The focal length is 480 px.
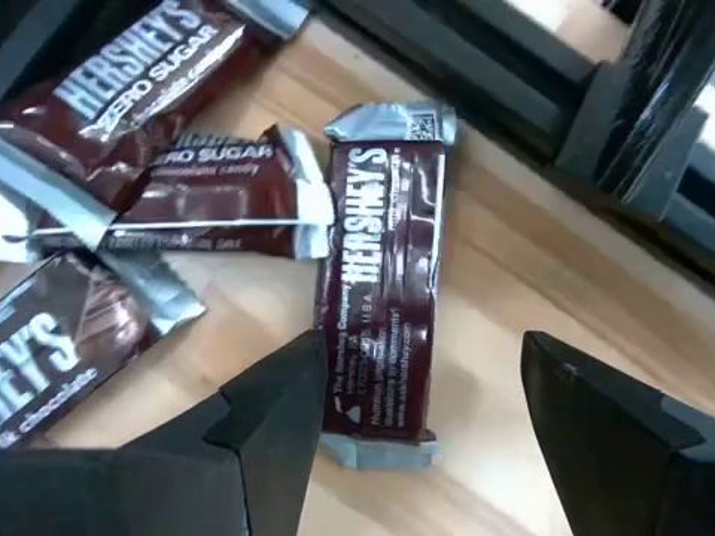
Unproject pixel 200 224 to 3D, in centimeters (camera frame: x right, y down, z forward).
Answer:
(-3.4, -0.9, 10.6)

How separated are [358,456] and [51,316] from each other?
0.249 ft

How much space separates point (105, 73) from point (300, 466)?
8.9 cm

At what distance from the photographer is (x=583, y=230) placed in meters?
0.117

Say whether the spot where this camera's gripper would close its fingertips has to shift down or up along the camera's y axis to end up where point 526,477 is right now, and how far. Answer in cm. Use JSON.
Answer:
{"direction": "down", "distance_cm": 3.2}

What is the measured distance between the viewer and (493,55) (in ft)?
0.341

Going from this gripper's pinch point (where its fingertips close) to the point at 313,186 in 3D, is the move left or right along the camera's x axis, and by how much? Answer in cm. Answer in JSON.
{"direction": "left", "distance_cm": 2.6}

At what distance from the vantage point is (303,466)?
0.087m

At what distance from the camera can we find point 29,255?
108 mm

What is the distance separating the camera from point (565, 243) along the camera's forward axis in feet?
0.385

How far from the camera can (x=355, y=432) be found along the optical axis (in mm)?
109

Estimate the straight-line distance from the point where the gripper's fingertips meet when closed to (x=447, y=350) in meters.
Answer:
0.010

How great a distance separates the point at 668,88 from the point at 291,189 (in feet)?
0.259

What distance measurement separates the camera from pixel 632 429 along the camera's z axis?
6.4 centimetres

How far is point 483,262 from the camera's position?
0.118 m

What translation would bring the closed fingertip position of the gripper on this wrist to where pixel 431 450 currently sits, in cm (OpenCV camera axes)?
(0.0, 2.2, 0.1)

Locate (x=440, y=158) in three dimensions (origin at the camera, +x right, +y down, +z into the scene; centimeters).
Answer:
(1.9, -2.4, 10.7)

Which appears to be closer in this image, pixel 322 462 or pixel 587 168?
pixel 587 168

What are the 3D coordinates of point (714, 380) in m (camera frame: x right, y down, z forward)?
(0.091, 0.029, 0.116)

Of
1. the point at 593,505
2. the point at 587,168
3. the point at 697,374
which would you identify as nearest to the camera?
the point at 593,505

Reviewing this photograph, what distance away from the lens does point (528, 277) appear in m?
0.117

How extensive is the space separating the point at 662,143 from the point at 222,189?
0.091m

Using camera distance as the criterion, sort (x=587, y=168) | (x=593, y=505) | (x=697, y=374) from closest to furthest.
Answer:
(x=593, y=505) < (x=587, y=168) < (x=697, y=374)

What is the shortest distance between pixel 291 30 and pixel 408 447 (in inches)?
4.00

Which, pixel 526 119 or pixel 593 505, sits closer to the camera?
pixel 593 505

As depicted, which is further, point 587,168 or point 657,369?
point 657,369
